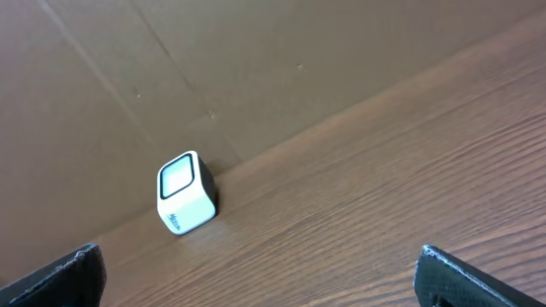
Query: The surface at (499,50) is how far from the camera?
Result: 511 mm
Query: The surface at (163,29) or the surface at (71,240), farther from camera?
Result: the surface at (71,240)
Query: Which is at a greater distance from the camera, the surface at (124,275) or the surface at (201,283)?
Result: the surface at (124,275)
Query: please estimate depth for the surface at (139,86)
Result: 603 mm
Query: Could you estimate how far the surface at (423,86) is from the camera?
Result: 544 mm
